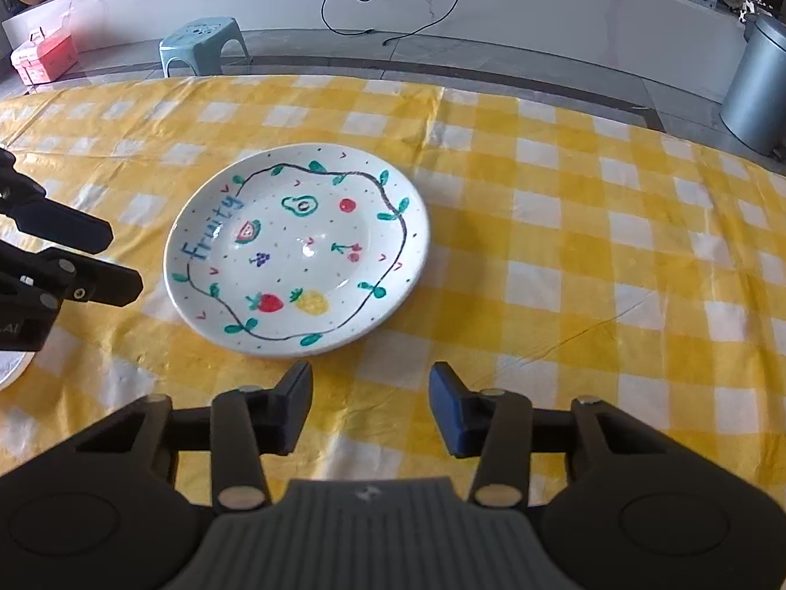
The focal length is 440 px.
Prompt: Quick check: how far is the teal stool at (197,45) from the white plate at (291,254)? Use a full sentence.
Response: The distance separating the teal stool at (197,45) and the white plate at (291,254) is roughly 108.8 centimeters.

Prompt: What would you say the width of the white plate at (291,254) is? Use a full sentence.
Response: The span of the white plate at (291,254) from edge to edge is 14.8 centimeters.

Prompt: The teal stool at (197,45) or the white plate at (291,254), farther from camera? Use a full sentence.
Response: Of the teal stool at (197,45) and the white plate at (291,254), the one farther from the camera is the teal stool.

